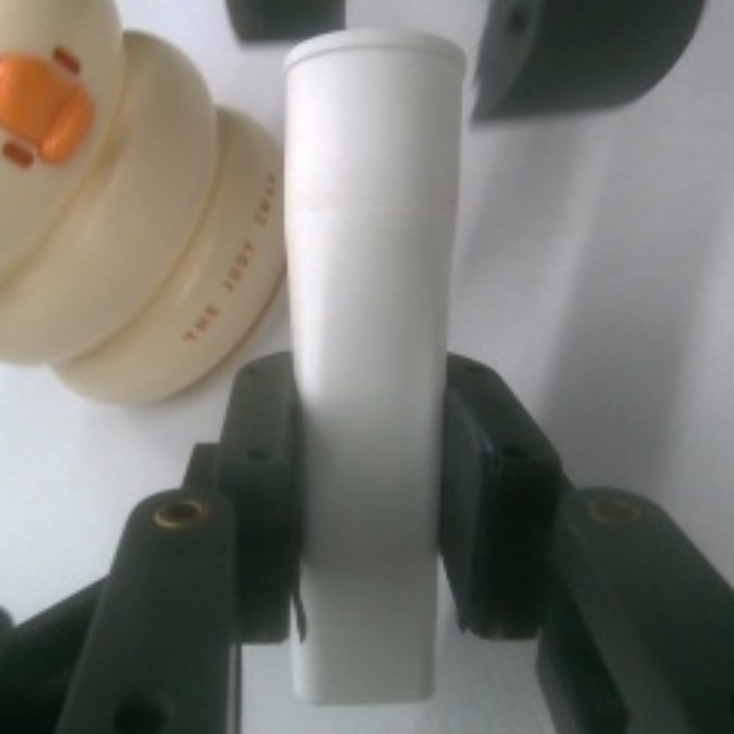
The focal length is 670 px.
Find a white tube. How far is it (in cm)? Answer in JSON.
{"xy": [374, 81], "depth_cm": 7.7}
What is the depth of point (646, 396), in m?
0.120
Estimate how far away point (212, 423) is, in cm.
19.4
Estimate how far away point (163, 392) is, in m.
0.195
